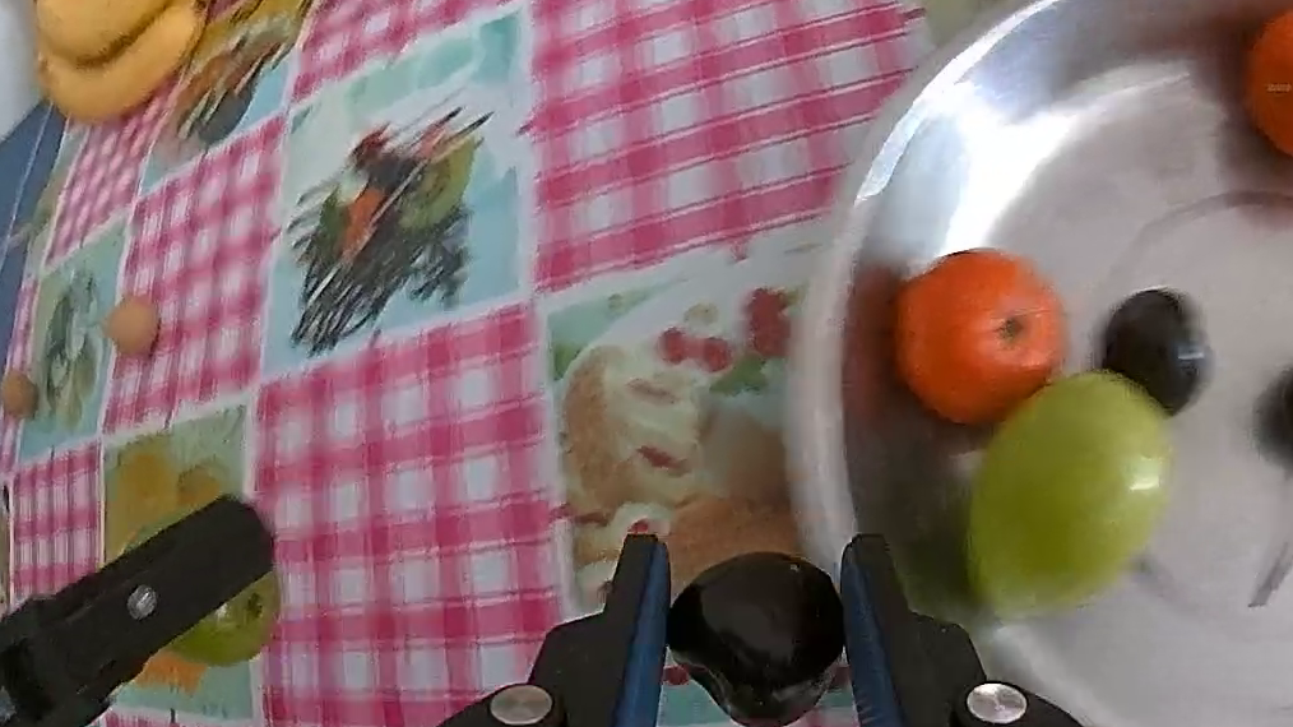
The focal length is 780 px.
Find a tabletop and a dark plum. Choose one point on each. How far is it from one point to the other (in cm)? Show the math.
Tabletop: pixel (700, 95), depth ≈ 22.6 cm
Dark plum: pixel (760, 656), depth ≈ 11.1 cm
Gap across the image ≈ 12.5 cm
Depth gap = 22.6 - 11.1 = 11.5 cm
Straight-line distance = √(gap across the image² + depth gap²) = √(12.5² + 11.5²) = 17.0 cm
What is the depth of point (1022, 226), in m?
0.186
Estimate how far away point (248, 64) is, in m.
0.311
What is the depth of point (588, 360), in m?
0.211
